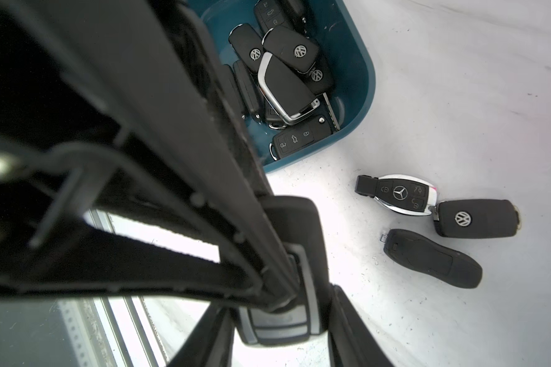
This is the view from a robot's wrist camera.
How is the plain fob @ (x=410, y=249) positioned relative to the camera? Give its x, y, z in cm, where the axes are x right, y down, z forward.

[12.7, 6.4, 20.7]

